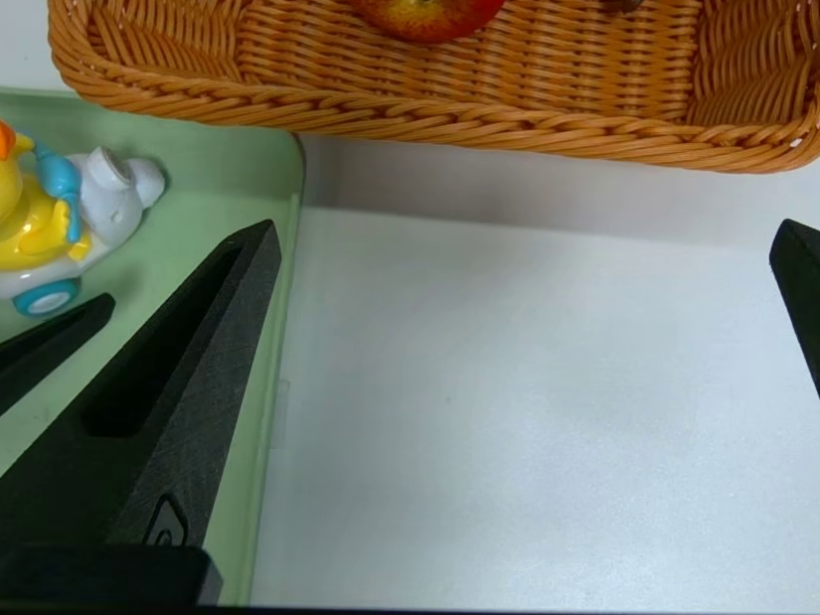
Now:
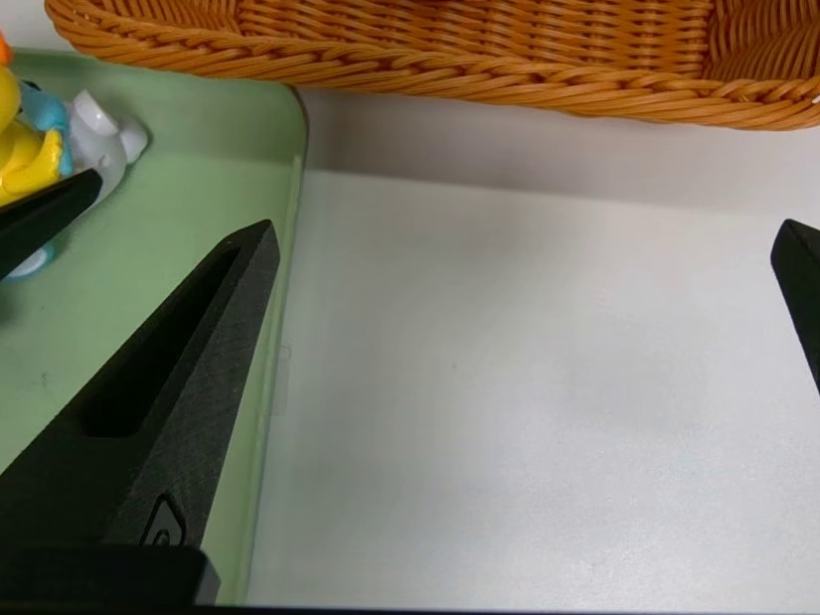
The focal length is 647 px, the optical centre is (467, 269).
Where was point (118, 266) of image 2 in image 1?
[120, 302]
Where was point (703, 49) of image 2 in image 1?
[687, 88]
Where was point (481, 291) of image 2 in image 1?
[475, 324]
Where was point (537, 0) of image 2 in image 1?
[527, 41]
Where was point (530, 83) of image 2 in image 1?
[520, 130]
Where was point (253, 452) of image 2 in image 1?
[253, 484]
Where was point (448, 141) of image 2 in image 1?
[442, 177]
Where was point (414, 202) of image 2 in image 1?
[410, 237]
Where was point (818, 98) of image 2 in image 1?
[796, 142]
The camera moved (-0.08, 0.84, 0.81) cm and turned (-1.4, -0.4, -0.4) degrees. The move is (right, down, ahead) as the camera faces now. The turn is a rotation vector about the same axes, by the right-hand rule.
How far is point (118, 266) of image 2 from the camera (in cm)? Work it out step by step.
Match in image 1: (120, 302)
Lens distortion: small
Without the rotation = (120, 302) rotated by (1.4, 0.4, 0.4) degrees = (126, 284)
Disparity in y = 284 − 266 = 18 px
Pixels from centre = 284 − 269 = 15 px
Depth = (focal length × move down − pixels from centre × move ahead) ÷ disparity = (647 × 0.84 − 15 × 0.81) ÷ 18 = (543.48 − 12.15) ÷ 18 = 531.33 ÷ 18 = 29.5 cm
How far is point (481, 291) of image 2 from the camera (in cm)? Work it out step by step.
Match in image 1: (475, 324)
Lens distortion: small
Without the rotation = (475, 324) rotated by (1.4, 0.4, 0.4) degrees = (479, 308)
Disparity in y = 308 − 291 = 17 px
Pixels from centre = 308 − 269 = 39 px
Depth = (focal length × move down − pixels from centre × move ahead) ÷ disparity = (647 × 0.84 − 39 × 0.81) ÷ 17 = (543.48 − 31.59) ÷ 17 = 511.89 ÷ 17 = 30.1 cm
